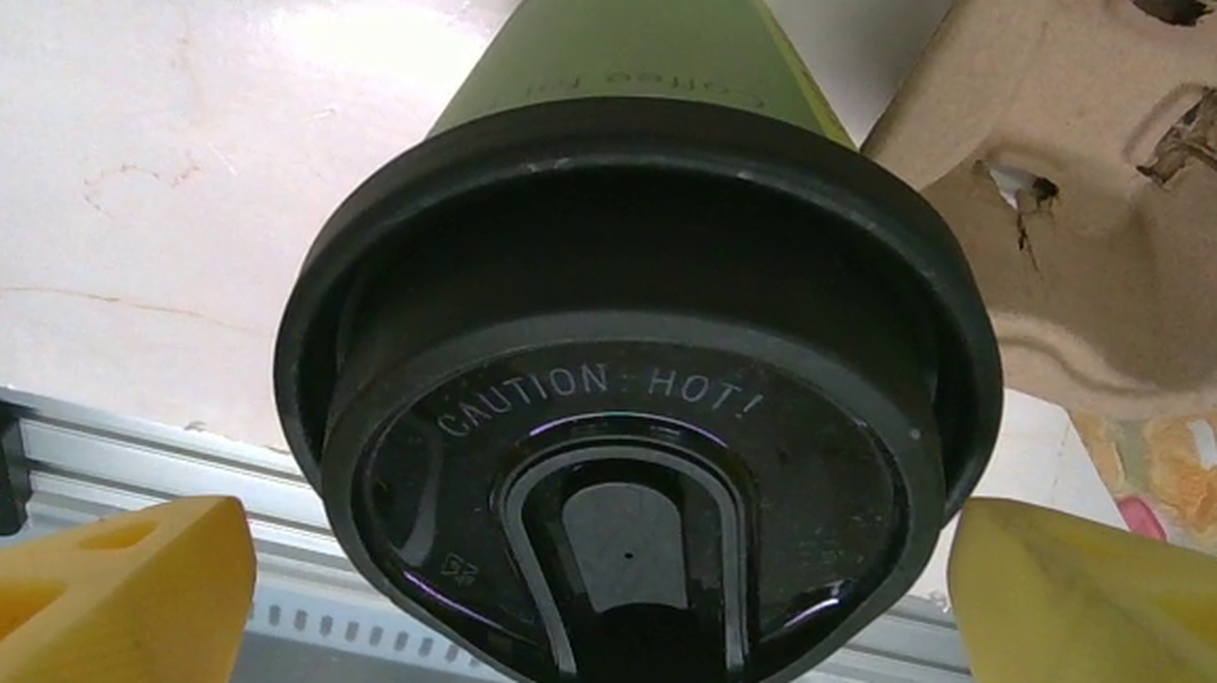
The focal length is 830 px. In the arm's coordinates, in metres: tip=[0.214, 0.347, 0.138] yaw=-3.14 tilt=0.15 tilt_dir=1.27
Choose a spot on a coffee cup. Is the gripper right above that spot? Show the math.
Coffee cup: pixel (635, 412)
Going straight down, the gripper lands at: (602, 538)
Error right in the picture: about 0.003 m
Error up in the picture: about 0.020 m
Picture right, in the arm's axes = (cos(yaw), sin(yaw)) = (cos(-3.14), sin(-3.14)) = (-1.000, -0.002)
Picture up, in the arm's axes = (-sin(yaw), cos(yaw)) = (0.002, -1.000)
Move = error right * picture right + error up * picture up = 0.003 * (-1.000, -0.002) + 0.020 * (0.002, -1.000) = (-0.003, -0.020) m
New position = tip + move = (0.214, 0.347) + (-0.003, -0.020) = (0.211, 0.327) m
Length of the move = sqrt((-0.003)^2 + (-0.020)^2) = 0.02022 m
Lined up (within 0.02 m)? 0.02022 >= 0.02, so no
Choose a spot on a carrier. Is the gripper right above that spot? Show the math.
Carrier: pixel (1089, 116)
Going straight down, the gripper lands at: (602, 538)
Error right in the picture: about 0.103 m
Error up in the picture: about 0.000 m
Picture right, in the arm's axes = (cos(yaw), sin(yaw)) = (cos(-3.14), sin(-3.14)) = (-1.000, -0.002)
Picture up, in the arm's axes = (-sin(yaw), cos(yaw)) = (0.002, -1.000)
Move = error right * picture right + error up * picture up = 0.103 * (-1.000, -0.002) + 0.000 * (0.002, -1.000) = (-0.103, 0.000) m
New position = tip + move = (0.214, 0.347) + (-0.103, 0.000) = (0.111, 0.347) m
Length of the move = sqrt((-0.103)^2 + 0.000^2) = 0.103 m
Lined up (within 0.02 m)? 0.103 >= 0.02, so no
